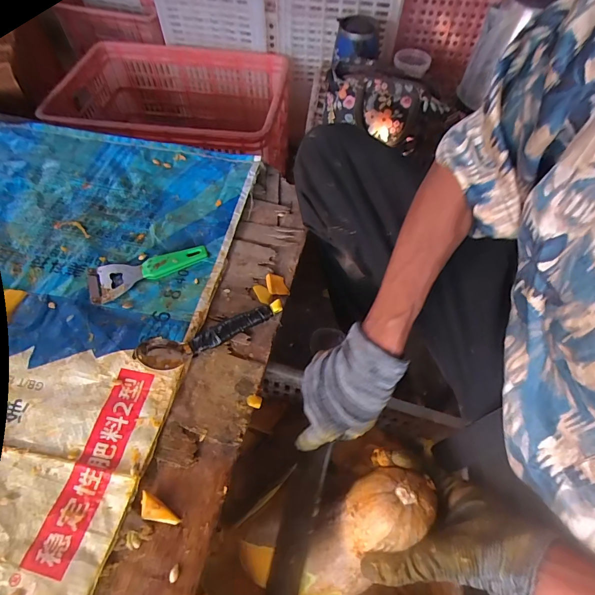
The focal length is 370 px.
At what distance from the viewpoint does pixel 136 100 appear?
103.5 centimetres

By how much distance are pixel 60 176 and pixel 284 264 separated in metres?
0.368

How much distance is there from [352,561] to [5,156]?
0.716 metres

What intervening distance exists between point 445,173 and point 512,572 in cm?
33.3

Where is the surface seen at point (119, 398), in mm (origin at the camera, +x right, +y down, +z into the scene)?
(-189, 107, 392)

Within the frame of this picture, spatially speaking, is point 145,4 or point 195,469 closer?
point 195,469

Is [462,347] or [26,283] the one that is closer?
[462,347]

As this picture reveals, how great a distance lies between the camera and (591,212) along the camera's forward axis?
239 millimetres

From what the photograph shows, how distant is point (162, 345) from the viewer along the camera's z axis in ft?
1.328

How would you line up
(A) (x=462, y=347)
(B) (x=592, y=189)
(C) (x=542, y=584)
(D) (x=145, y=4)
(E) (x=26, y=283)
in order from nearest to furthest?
(B) (x=592, y=189), (C) (x=542, y=584), (A) (x=462, y=347), (E) (x=26, y=283), (D) (x=145, y=4)

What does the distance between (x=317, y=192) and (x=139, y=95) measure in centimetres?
81.7

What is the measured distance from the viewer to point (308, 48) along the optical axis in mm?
952

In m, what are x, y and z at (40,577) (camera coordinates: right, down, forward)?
(-0.214, 0.233, 0.309)

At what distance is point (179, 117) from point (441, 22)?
758 millimetres

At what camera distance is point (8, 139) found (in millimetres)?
595

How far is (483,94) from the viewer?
767 millimetres

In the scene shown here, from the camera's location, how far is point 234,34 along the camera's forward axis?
0.922m

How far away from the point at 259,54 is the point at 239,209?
0.638 m

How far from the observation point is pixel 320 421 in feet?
1.163

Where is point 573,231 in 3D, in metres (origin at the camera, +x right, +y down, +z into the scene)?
(0.188, -0.045, 0.252)

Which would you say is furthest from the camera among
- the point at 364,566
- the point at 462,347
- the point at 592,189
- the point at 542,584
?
the point at 462,347

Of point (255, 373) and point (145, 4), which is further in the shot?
point (145, 4)

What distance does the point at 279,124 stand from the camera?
0.895 meters
